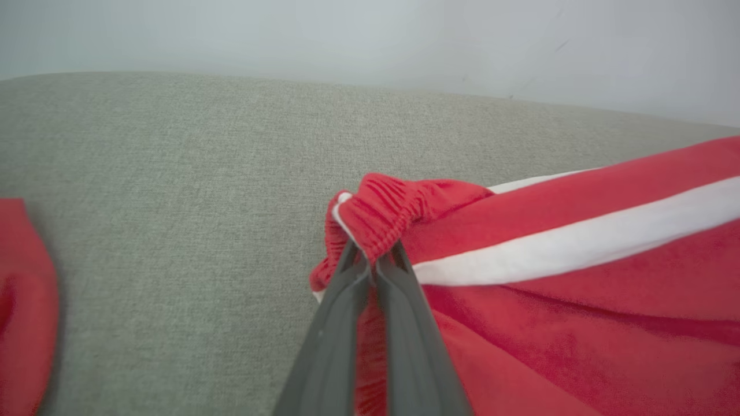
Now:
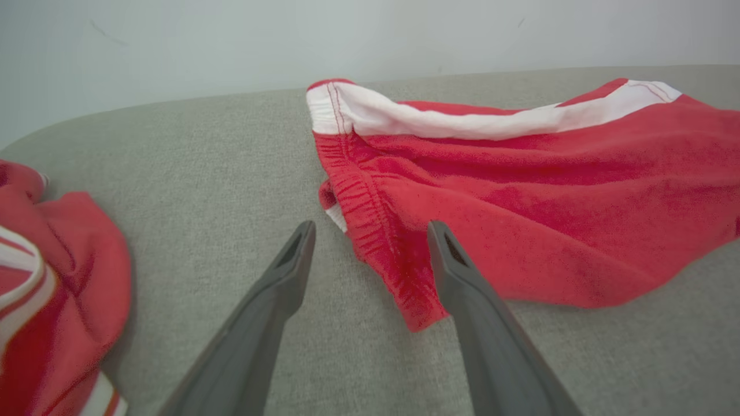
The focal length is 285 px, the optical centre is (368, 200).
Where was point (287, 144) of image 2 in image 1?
[277, 168]
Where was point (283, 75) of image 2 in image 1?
[291, 55]
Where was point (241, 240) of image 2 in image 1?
[198, 302]
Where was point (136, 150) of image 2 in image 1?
[95, 141]
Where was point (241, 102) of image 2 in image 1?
[233, 94]
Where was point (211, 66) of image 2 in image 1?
[210, 32]
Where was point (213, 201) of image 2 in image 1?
[173, 236]
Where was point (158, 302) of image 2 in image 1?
[86, 373]
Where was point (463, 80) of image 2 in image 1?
[493, 109]
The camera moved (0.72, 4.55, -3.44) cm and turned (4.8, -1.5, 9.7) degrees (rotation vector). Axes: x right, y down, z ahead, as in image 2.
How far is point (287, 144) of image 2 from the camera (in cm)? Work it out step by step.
Match in image 1: (277, 168)
Lens distortion: small
Corrected for the turn = (277, 168) rotated by (-4.8, 1.5, -9.7) degrees = (283, 207)
Disparity in y = 207 - 144 = 63 px
Pixels from centre = 207 - 200 = 7 px
Depth = (focal length · move down - pixels from centre · move ahead) / disparity = (285 · 4.55 - 7 · (-3.44)) / 63 = (1296.75 - (-24.08)) / 63 = 1320.83 / 63 = 21.0 cm
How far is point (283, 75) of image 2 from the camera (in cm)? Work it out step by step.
Match in image 1: (291, 55)
Lens distortion: small
Corrected for the turn = (291, 55) rotated by (-4.8, 1.5, -9.7) degrees = (281, 98)
Disparity in y = 98 - 75 = 23 px
Pixels from centre = 98 - 200 = -102 px
Depth = (focal length · move down - pixels from centre · move ahead) / disparity = (285 · 4.55 - (-102) · (-3.44)) / 23 = (1296.75 - 350.88) / 23 = 945.87 / 23 = 41.1 cm
